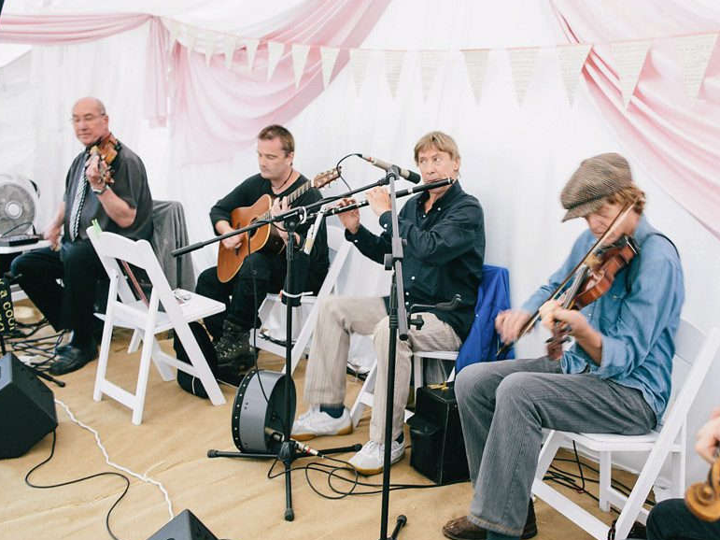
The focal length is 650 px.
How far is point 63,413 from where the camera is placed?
130 inches

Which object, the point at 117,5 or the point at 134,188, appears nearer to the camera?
the point at 134,188

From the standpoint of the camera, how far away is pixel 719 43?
6.69ft

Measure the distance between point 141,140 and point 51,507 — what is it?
3.56 meters

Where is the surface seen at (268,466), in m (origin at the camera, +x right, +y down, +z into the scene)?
(-0.37, 0.82, 2.79)

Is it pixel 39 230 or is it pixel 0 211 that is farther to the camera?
pixel 39 230

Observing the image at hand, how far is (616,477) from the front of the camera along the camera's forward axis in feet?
8.77

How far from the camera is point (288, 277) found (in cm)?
230

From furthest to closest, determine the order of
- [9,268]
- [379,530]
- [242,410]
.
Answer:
[9,268]
[242,410]
[379,530]

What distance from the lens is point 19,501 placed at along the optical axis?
99.5 inches

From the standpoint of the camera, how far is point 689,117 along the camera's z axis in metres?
2.15

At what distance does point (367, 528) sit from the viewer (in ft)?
7.64

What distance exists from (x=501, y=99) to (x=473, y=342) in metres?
1.14

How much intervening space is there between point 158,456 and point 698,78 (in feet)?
8.50

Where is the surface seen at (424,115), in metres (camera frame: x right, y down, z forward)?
(0.34, -0.81, 3.34)

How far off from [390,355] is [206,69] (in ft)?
11.1

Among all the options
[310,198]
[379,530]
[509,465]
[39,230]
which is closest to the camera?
[509,465]

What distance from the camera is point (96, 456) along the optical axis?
2.88 m

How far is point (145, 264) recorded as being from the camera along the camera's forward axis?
10.1 feet

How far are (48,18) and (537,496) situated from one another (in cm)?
488

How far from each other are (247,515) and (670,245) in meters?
1.74

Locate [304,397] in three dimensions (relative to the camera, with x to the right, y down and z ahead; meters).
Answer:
(-0.25, 0.59, 3.09)

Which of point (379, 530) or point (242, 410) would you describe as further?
point (242, 410)
